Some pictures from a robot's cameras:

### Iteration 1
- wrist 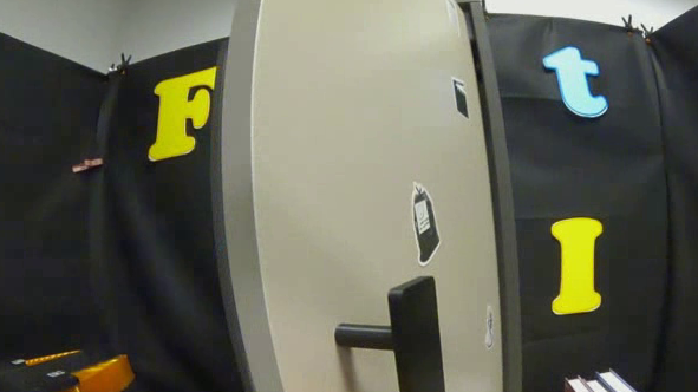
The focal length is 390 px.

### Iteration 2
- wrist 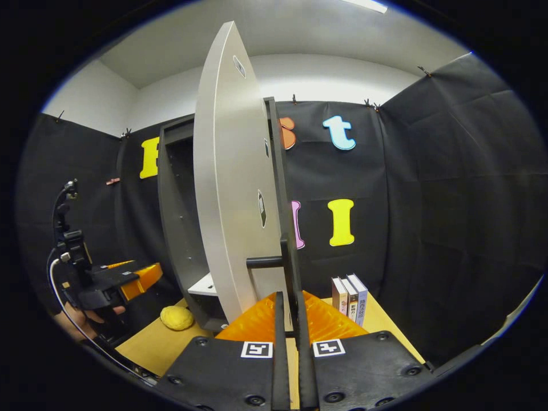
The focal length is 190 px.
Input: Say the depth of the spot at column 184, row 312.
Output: approx. 60.9 centimeters
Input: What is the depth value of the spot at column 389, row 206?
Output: approx. 93.7 centimeters
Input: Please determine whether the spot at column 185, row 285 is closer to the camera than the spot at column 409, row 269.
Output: yep
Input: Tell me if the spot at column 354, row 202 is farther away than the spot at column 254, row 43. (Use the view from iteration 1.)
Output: yep
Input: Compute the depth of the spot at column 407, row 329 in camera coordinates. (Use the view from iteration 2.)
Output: approx. 62.1 centimeters
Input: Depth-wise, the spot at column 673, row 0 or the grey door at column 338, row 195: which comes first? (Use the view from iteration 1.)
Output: the grey door at column 338, row 195
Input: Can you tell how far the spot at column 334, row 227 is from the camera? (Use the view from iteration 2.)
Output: approx. 94.4 centimeters
